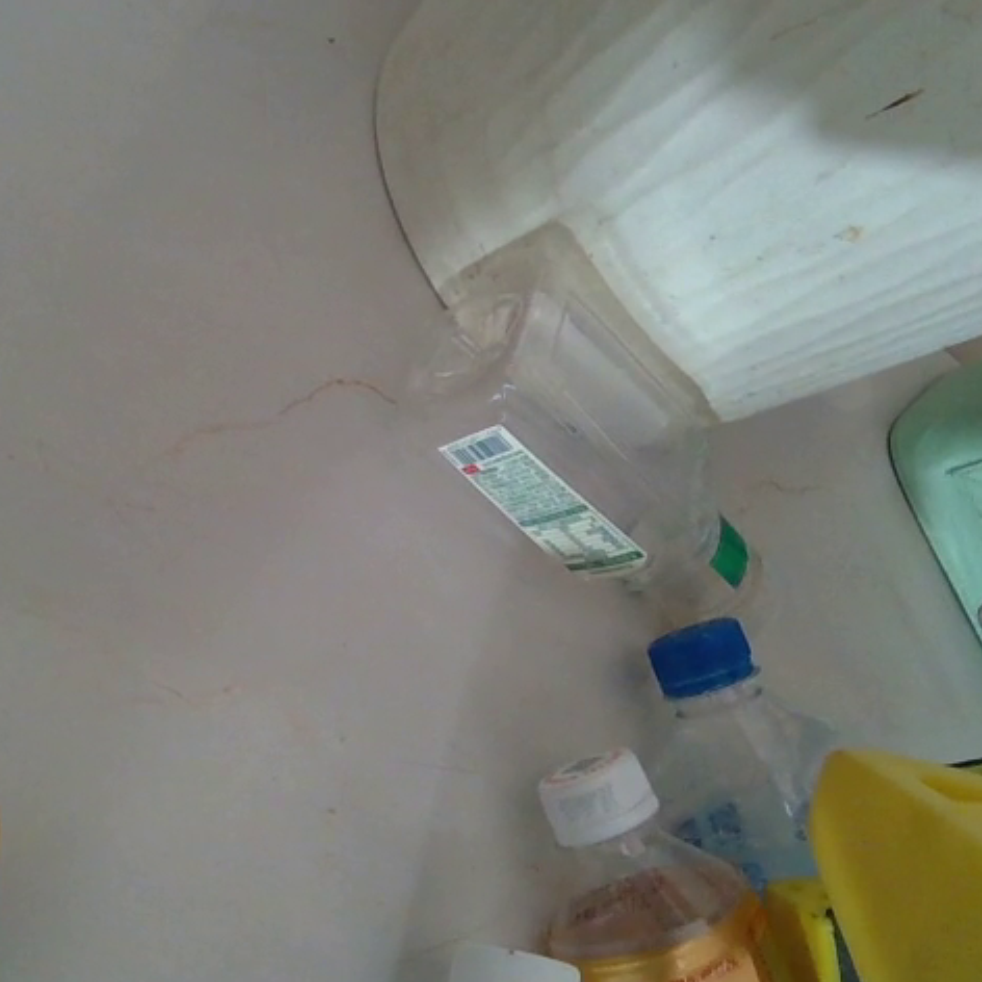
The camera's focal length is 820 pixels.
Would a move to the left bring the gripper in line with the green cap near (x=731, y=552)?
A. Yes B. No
B
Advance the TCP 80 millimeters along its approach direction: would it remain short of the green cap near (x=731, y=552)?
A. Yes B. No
A
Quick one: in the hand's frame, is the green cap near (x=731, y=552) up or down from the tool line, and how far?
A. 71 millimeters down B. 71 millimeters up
A
